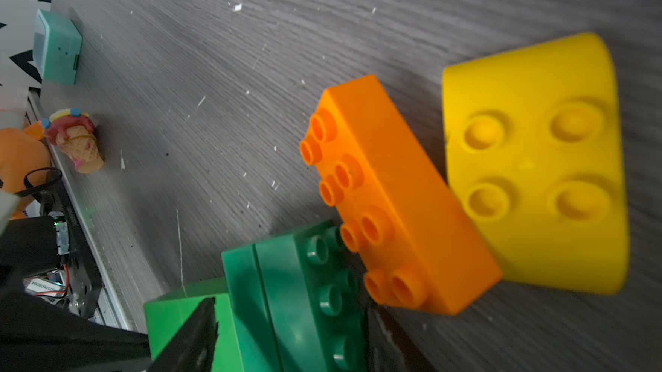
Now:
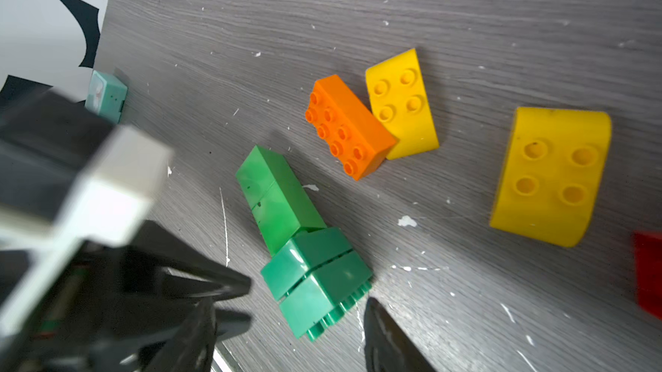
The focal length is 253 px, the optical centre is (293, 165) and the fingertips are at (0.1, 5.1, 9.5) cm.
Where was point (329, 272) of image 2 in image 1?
out of view
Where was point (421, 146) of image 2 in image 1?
[565, 284]
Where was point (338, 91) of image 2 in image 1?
[373, 121]
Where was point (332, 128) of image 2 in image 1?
[351, 201]
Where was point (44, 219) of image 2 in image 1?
out of view
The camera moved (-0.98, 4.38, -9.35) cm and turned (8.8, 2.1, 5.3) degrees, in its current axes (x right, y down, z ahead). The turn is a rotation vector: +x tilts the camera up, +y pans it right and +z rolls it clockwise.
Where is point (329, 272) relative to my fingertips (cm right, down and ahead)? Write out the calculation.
Match in image 1: out of view, so can't triangulate
Estimated depth ≈ 14.2 cm
Right of the camera ≈ 2.1 cm
Down from the camera ≈ 5.6 cm
Offset = (right, down, depth) − fingertips = (2.1, 5.6, 14.2) − (0.1, 5.1, 9.5) = (2.0, 0.5, 4.7) cm
If I closed now, would that point be between the fingertips? no
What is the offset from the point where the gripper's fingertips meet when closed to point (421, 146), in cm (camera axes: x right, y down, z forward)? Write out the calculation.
Match in image 1: (565, 284)
Lens distortion: small
Without the rotation = (565, 284) rotated by (-8.8, -2.1, -5.3) degrees = (578, 302)
Shift in x = 578 − 421 = 157 px
Pixels from centre = 578 − 293 = 285 px
Depth = (focal length × move right − pixels from centre × move ahead) / shift = (253 × (-0.98) − 285 × (-9.35)) / 157 = (-247.94 − (-2664.75)) / 157 = 2416.81 / 157 = 15.4 cm
Right of the camera = (x − centre x) × depth / focal length = (421 − 293) × 15.4 / 253 = 7.8 cm
Down from the camera = (y − centre y) × depth / focal length = (146 − 165) × 15.4 / 253 = -1.2 cm
Offset = (right, down, depth) − fingertips = (7.8, -1.2, 15.4) − (0.1, 5.1, 9.5) = (7.7, -6.3, 5.9) cm
If I closed now, would that point be between the fingertips? no
